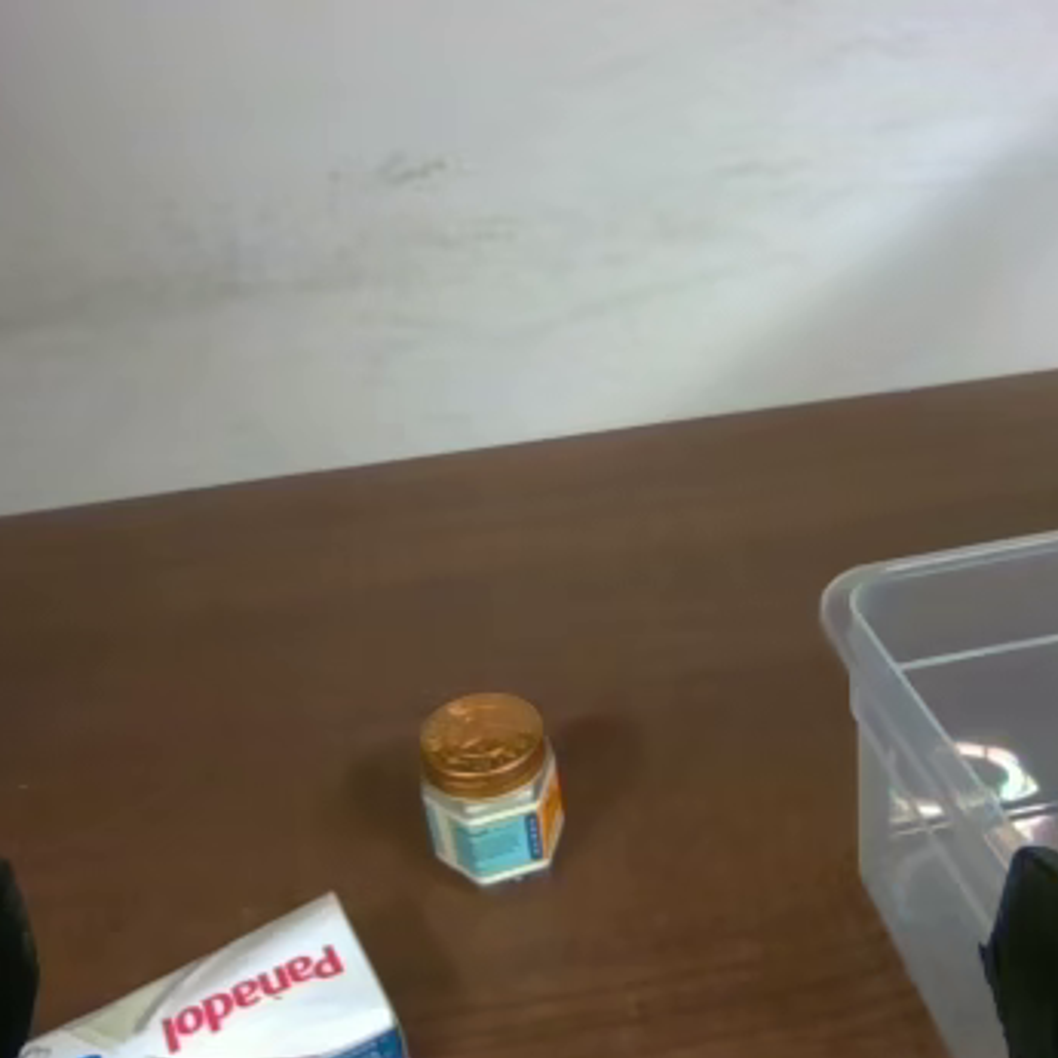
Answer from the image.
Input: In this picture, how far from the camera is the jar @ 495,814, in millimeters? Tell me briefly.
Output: About 308 mm from the camera.
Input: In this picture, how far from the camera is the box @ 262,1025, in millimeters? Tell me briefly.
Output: About 259 mm from the camera.
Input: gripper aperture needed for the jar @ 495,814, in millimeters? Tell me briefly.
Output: Probably around 43 mm.
